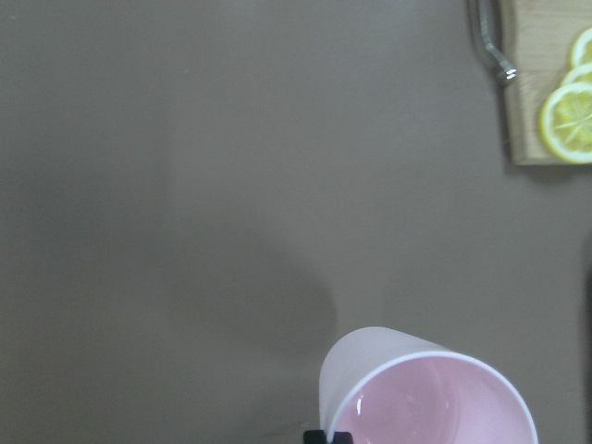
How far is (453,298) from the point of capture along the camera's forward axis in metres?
0.307

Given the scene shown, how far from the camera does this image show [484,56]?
0.328 meters

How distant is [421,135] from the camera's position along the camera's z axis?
31.9 cm

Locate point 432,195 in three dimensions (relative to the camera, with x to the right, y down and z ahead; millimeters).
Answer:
(99, -21, 315)

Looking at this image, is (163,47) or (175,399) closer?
(175,399)

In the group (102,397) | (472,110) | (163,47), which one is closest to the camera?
(102,397)

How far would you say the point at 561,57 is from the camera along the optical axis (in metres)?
0.310

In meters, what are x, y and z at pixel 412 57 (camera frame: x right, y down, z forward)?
(0.086, -0.125, 0.322)

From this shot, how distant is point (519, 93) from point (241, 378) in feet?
0.911

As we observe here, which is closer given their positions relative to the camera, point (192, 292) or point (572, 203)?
point (192, 292)

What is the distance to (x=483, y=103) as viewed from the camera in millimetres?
326

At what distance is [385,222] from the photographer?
0.307 metres

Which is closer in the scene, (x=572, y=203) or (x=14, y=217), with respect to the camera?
(x=14, y=217)

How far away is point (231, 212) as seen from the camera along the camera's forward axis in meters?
0.292

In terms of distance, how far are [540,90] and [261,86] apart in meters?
0.200

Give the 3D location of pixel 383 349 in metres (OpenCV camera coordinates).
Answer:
(0.041, 0.058, 0.202)

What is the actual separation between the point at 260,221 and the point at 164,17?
15.9cm

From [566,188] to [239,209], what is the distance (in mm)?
250

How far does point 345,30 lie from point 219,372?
25.7 centimetres

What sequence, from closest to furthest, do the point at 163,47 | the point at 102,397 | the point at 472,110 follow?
the point at 102,397 → the point at 163,47 → the point at 472,110

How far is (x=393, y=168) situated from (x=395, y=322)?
109mm

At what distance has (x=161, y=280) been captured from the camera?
0.280 m

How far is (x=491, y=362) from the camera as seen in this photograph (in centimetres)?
30.3
